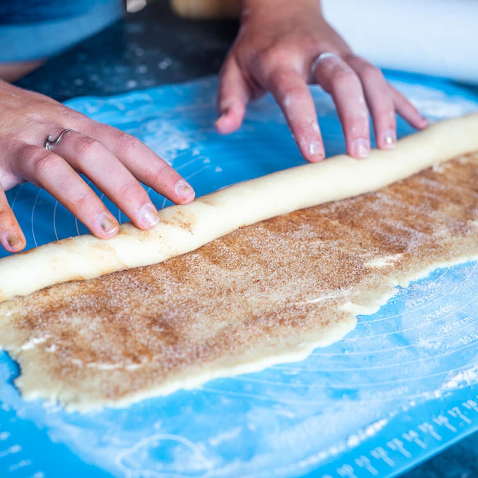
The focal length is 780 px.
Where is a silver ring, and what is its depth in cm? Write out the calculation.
Location: (321, 59)
Endpoints: (311, 67), (336, 53)
Apparent size = √((336 - 311)² + (67 - 53)²) = 29 px
True size ≈ 1.9 cm
Depth = focal length · true size / apparent size = 780 · 1.9 / 29 = 51.1 cm
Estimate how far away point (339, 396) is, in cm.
36.5
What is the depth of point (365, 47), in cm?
65.7
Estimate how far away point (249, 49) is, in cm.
54.4
